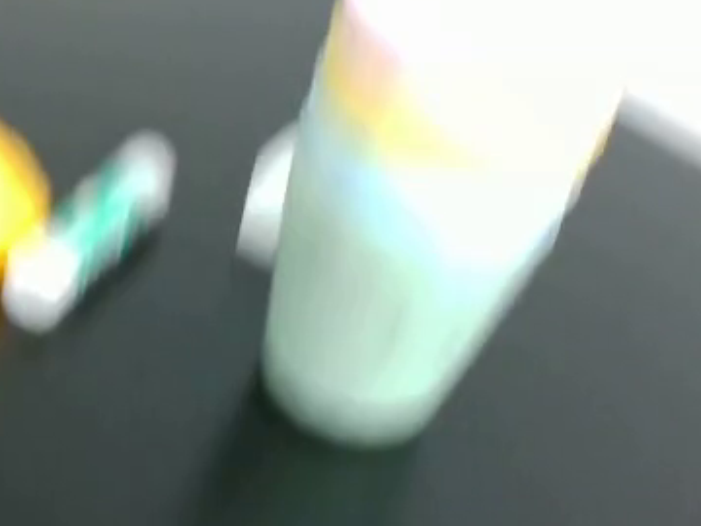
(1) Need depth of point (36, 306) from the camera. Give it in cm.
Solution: Roughly 33.3 cm from the viewpoint.
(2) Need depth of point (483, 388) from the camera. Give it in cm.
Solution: Roughly 35.9 cm from the viewpoint.
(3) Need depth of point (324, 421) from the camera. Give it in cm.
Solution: Roughly 32.6 cm from the viewpoint.
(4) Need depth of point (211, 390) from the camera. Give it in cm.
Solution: Roughly 32.4 cm from the viewpoint.
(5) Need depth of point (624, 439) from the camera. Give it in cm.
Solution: Roughly 36.0 cm from the viewpoint.
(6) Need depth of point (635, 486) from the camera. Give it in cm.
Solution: Roughly 34.3 cm from the viewpoint.
